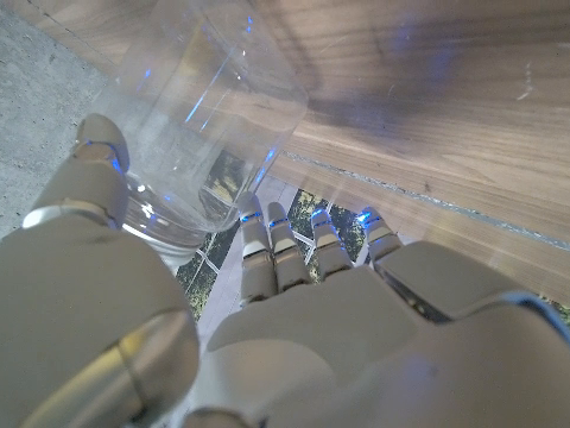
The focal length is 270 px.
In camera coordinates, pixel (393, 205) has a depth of 36.0 centimeters.
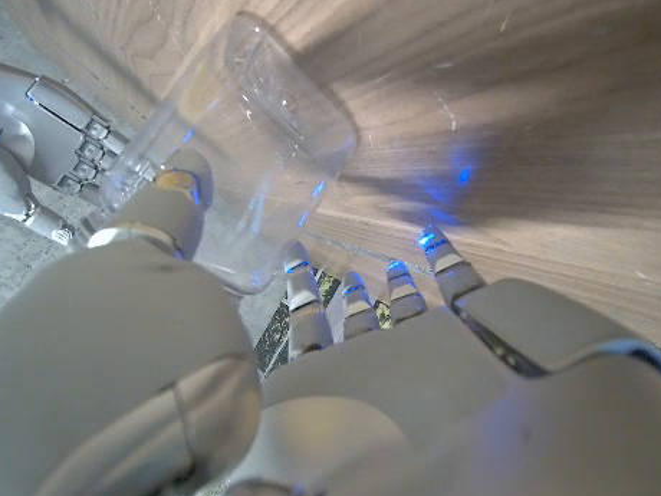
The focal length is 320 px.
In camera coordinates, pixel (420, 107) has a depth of 13.3 centimeters.
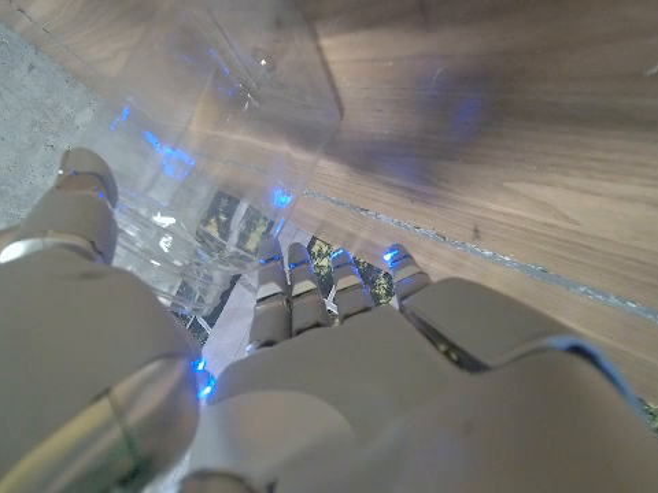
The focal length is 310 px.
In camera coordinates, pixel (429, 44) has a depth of 11.1 centimeters.
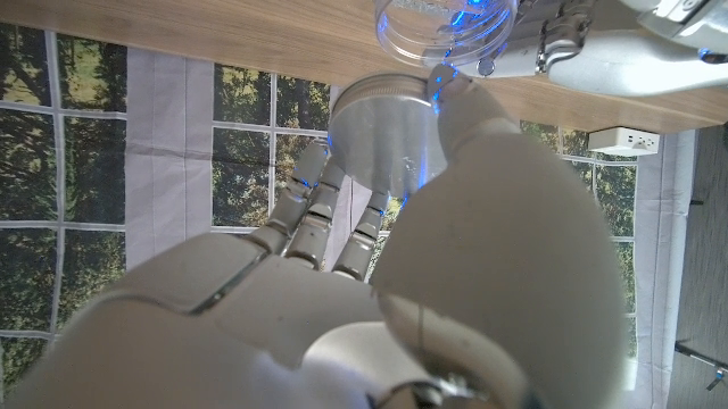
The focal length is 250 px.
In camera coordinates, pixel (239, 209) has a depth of 52.8 centimeters.
